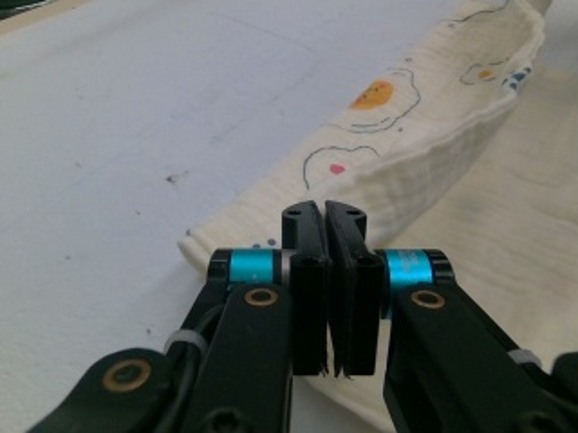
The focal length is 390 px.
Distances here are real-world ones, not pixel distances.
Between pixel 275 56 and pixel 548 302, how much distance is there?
0.796ft

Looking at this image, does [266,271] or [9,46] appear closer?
[266,271]

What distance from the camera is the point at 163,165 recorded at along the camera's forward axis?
22.5 centimetres

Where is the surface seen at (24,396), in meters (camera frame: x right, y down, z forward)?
(-0.100, 0.068, 0.144)

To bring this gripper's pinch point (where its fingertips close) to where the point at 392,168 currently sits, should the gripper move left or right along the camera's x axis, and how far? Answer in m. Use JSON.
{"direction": "right", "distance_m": 0.034}

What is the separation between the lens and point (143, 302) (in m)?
0.17

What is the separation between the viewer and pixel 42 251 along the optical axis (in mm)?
186

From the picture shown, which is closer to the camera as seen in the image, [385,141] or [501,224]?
[501,224]

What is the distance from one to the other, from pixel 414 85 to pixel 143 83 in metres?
0.19

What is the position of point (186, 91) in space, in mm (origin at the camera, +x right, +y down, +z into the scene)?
(-72, -88, 273)

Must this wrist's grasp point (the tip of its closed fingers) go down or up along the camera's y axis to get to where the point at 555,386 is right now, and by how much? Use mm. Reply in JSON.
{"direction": "down", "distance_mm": 17}

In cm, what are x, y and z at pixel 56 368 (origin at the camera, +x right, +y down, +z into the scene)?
(-9.1, 6.0, 15.1)

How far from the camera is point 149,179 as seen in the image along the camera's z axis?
0.22 meters

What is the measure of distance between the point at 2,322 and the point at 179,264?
76 mm

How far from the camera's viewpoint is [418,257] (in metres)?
0.08

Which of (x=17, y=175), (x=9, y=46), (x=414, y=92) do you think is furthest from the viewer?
(x=9, y=46)

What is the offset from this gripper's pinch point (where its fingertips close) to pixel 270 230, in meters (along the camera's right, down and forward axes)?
(-0.017, -0.001, 0.079)

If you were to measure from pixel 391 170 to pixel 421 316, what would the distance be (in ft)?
0.33

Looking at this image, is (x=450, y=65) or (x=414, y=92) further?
(x=450, y=65)

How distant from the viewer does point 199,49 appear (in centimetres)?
31.1

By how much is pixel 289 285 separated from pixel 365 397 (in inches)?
3.50

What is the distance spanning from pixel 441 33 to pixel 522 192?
0.560 ft

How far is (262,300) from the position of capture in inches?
2.82

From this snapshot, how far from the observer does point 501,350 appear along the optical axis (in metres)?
0.06

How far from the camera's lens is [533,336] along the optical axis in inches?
6.42

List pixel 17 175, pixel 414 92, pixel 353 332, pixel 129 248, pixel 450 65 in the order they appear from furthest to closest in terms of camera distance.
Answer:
pixel 450 65 > pixel 414 92 > pixel 17 175 > pixel 129 248 > pixel 353 332

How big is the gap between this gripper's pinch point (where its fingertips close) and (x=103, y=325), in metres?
0.11
